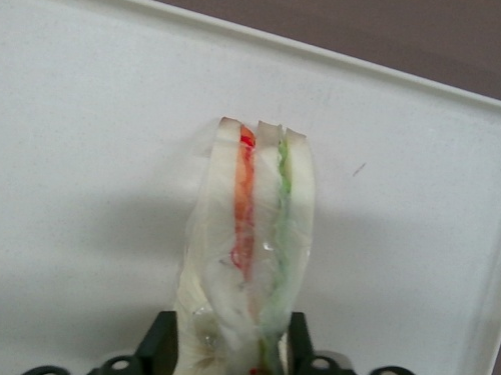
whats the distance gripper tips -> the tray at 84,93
~135 mm
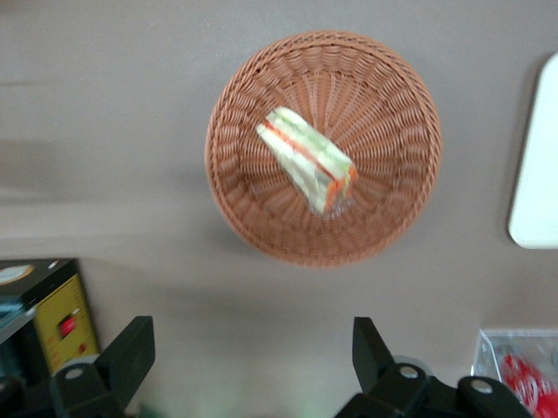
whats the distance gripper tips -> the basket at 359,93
~363 mm
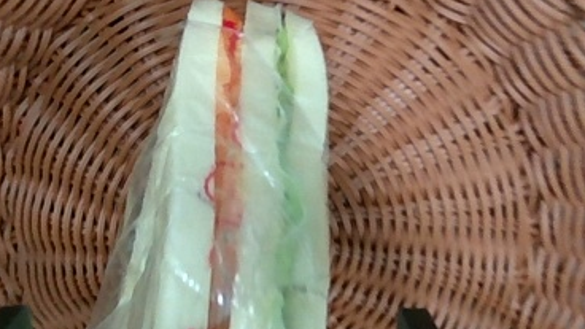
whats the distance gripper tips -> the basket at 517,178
~137 mm
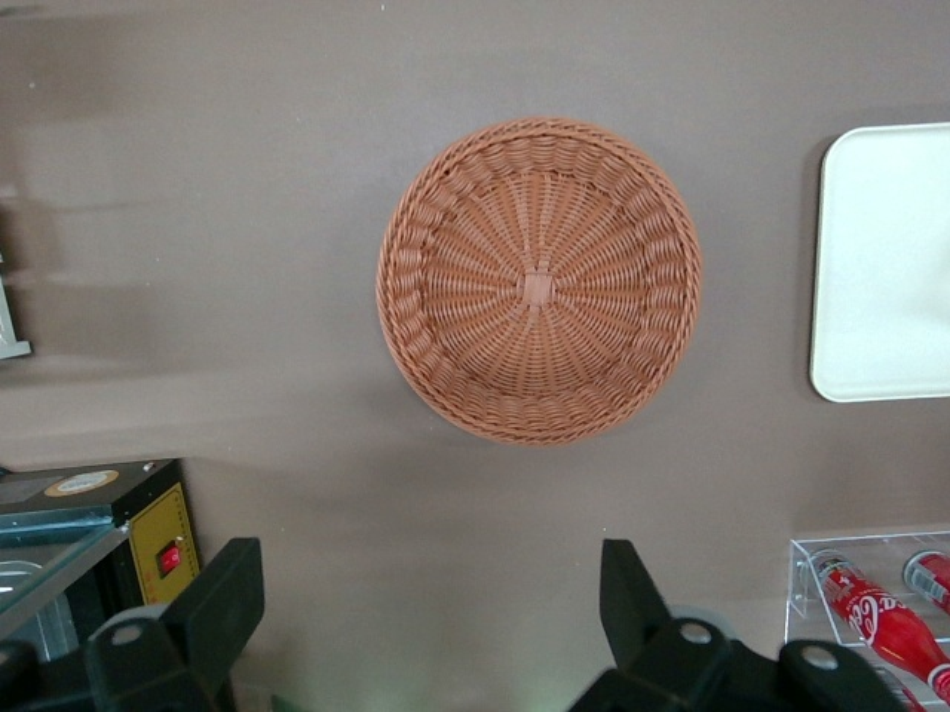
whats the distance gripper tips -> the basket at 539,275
~426 mm
